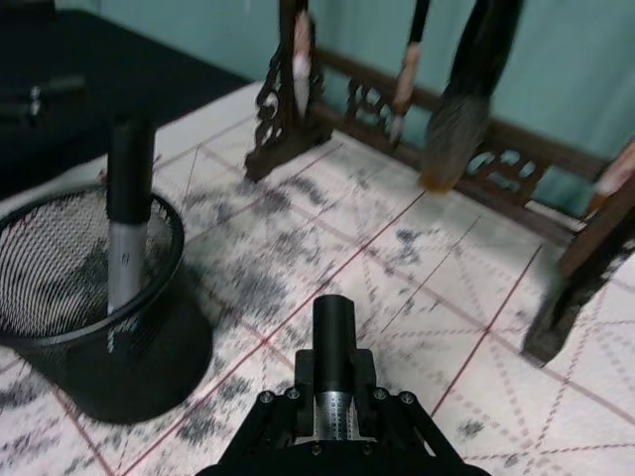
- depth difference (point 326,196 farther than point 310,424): 0.163 meters
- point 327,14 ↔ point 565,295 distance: 0.313 meters
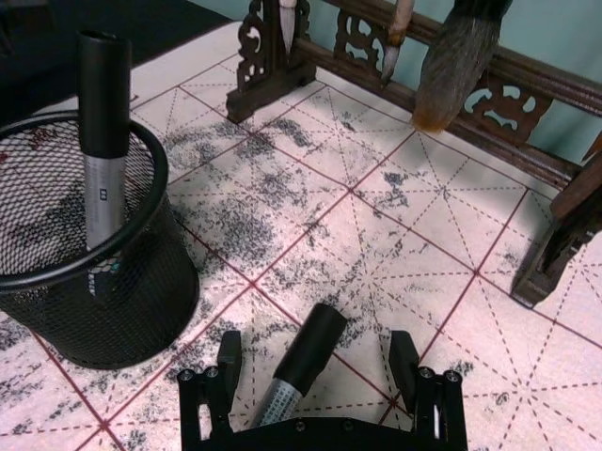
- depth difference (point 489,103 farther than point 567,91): 0.031 meters
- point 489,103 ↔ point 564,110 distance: 0.110 meters
